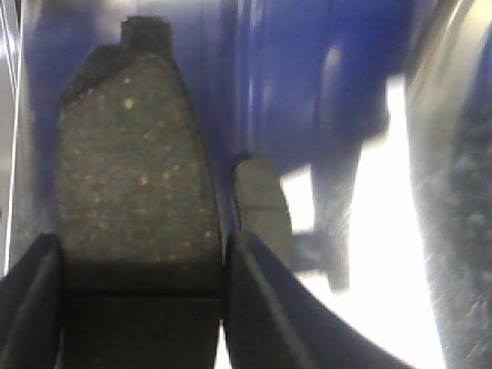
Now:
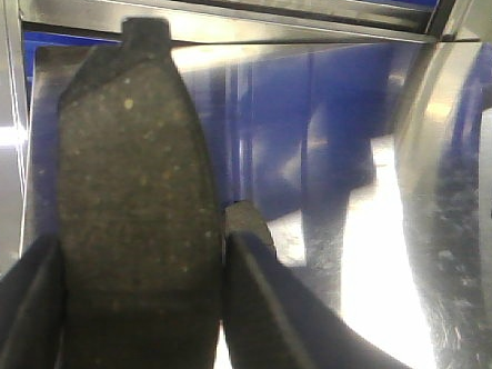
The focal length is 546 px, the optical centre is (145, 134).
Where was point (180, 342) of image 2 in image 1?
moved
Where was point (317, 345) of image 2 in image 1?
on the gripper
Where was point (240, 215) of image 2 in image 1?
[250, 172]
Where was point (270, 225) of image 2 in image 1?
[280, 180]
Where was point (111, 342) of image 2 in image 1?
moved
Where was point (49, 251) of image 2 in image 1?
on the gripper
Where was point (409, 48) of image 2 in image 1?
out of view
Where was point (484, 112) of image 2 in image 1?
out of view
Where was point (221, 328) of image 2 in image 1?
on the gripper
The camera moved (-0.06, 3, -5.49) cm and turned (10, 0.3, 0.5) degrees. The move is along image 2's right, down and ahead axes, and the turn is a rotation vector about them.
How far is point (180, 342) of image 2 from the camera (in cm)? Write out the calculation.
In image 1: it moved, so can't triangulate
Estimated depth ≈ 10.8 cm
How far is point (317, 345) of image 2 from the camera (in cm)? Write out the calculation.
In image 1: it moves with the camera, so can't triangulate
Estimated depth ≈ 7.6 cm
